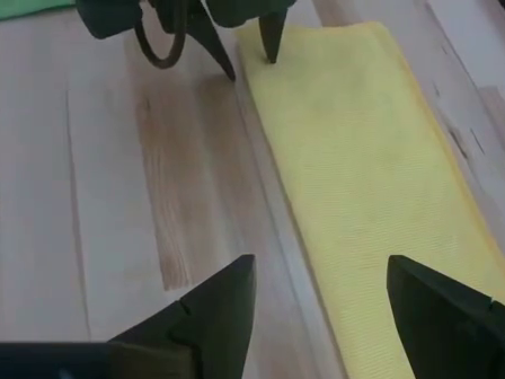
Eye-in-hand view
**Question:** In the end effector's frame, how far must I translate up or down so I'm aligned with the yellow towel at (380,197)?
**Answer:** Down: 0.037 meters

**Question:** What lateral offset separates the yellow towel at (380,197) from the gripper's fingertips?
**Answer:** Right: 0.060 meters

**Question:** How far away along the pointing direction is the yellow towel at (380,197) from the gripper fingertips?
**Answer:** Roughly 0.167 meters

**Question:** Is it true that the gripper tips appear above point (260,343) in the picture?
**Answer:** Yes

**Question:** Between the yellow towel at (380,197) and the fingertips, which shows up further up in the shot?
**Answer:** The yellow towel at (380,197)

